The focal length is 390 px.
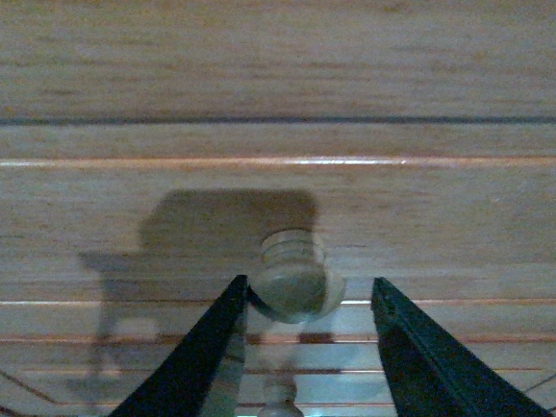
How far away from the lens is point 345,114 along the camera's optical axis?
67mm

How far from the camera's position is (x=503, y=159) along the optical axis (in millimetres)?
74

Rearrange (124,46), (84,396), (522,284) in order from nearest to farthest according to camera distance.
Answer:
1. (124,46)
2. (522,284)
3. (84,396)

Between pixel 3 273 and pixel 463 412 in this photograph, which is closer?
pixel 463 412

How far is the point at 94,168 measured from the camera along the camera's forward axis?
0.074 m

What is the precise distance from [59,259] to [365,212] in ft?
0.265

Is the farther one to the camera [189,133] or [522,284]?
[522,284]

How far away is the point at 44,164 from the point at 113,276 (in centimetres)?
4.5

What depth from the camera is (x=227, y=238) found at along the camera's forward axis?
93 millimetres

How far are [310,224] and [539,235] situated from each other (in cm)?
5.7

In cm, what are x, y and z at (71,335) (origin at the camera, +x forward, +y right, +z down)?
(14.5, -7.9, 4.9)

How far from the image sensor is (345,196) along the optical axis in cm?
8.2

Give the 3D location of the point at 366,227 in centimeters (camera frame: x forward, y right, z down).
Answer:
(9.1, 2.1, 0.4)

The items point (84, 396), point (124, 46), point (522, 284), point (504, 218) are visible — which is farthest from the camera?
point (84, 396)

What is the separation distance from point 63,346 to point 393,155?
151 mm

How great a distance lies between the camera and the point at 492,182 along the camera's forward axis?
0.079 meters

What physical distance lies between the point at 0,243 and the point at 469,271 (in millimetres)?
125

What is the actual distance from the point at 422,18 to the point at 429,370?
0.195 ft

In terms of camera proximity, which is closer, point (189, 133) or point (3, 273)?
point (189, 133)

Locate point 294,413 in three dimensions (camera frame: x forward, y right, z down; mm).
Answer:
(191, 8, 103)

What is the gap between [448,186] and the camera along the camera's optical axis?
80 mm

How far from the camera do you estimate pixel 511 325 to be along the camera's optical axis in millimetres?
139

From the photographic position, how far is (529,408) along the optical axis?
0.060 meters
